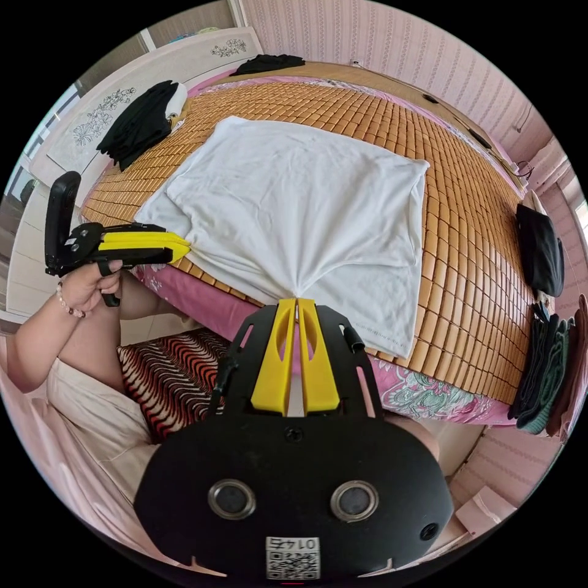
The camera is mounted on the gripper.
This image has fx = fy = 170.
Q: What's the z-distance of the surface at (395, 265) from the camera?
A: 206mm.
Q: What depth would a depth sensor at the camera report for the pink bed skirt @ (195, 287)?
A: 236mm.
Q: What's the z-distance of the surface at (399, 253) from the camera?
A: 207mm.
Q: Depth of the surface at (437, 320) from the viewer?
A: 202mm.
